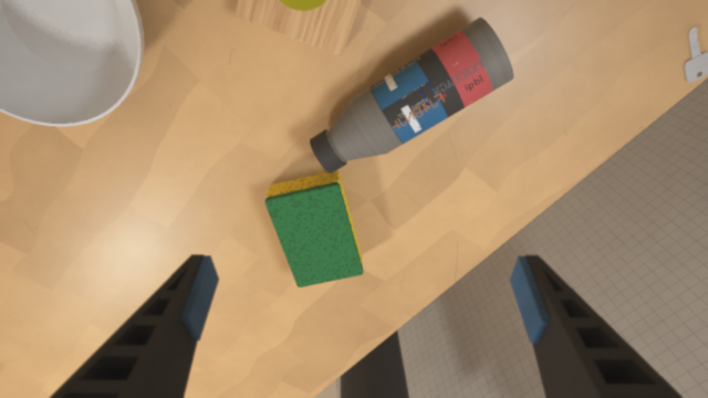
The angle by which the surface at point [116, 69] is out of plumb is 46°.
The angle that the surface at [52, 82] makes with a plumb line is 46°.
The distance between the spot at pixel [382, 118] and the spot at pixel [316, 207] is 92 millimetres.
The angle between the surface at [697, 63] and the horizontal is 1°.
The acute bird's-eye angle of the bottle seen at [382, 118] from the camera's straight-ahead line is 62°.
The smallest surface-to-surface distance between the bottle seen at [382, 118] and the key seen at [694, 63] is 137 millimetres.
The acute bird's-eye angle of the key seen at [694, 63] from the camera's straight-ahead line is 24°.
